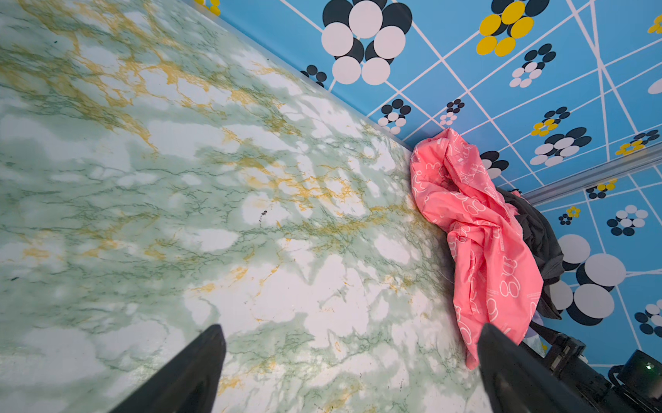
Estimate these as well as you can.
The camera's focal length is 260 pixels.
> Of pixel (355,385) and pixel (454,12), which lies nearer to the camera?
That would be pixel (355,385).
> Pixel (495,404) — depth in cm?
8.4 centimetres from the camera.
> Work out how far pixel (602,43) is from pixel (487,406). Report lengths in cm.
About 62.4 centimetres apart.
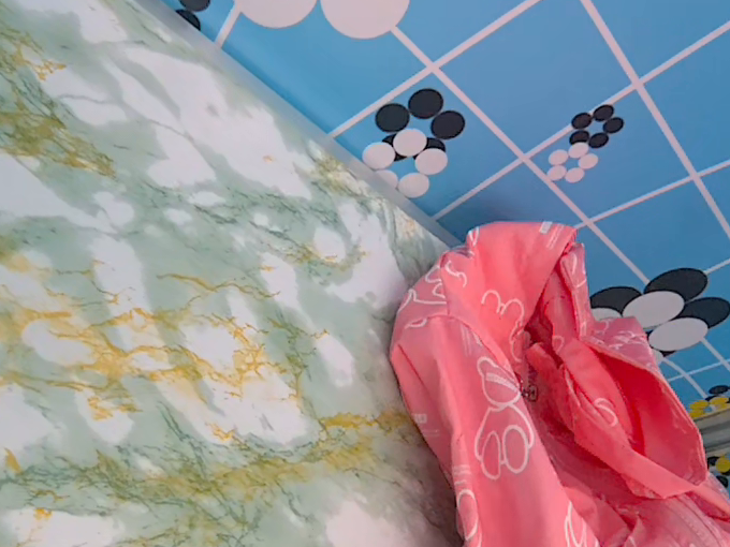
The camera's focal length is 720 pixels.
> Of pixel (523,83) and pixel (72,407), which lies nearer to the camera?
That would be pixel (72,407).
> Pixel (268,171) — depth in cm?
44.8 centimetres from the camera.
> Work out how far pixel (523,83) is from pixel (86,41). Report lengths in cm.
About 29.2 centimetres apart.
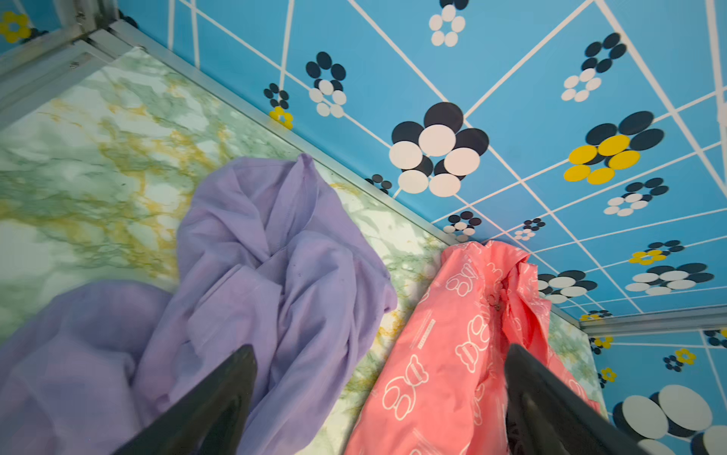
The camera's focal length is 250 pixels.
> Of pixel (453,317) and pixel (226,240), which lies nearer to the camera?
That would be pixel (226,240).
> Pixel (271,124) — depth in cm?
39.1 centimetres from the camera.
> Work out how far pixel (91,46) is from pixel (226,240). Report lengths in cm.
About 27.2 centimetres apart.
